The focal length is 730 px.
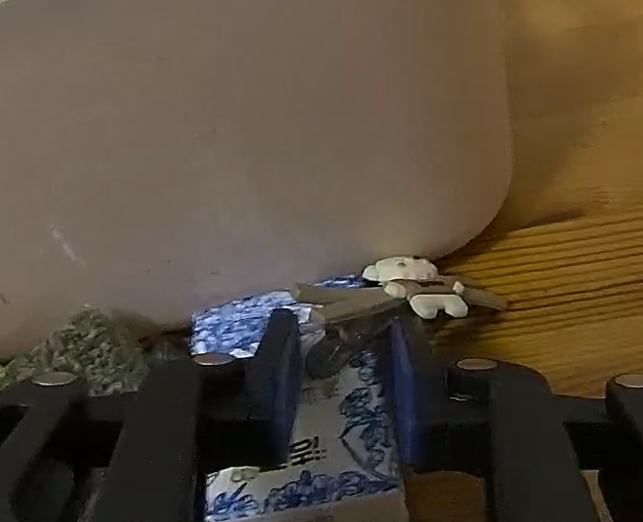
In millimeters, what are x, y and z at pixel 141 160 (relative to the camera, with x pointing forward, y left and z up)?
(151, 38, 21)

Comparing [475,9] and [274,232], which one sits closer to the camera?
[475,9]

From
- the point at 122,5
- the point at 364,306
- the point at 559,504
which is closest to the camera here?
the point at 559,504

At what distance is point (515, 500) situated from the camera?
6.9 cm

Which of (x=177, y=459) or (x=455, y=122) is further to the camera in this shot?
(x=455, y=122)

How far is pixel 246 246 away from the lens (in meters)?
0.175

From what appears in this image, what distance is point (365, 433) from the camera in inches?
6.03

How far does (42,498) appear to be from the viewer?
7.5cm

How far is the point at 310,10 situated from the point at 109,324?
103 mm

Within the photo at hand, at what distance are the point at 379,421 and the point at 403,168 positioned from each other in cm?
5.7

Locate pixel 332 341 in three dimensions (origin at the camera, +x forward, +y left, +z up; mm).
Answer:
(165, -2, -18)

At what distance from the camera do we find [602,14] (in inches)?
10.21

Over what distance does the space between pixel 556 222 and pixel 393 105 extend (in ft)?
0.247

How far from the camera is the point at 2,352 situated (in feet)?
0.671

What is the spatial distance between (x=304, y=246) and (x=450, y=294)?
1.46 inches

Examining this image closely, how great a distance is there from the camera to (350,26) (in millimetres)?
134

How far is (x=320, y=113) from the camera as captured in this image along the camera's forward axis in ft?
0.487

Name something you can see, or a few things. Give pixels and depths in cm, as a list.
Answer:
- blue packet (318, 464): 15.1 cm
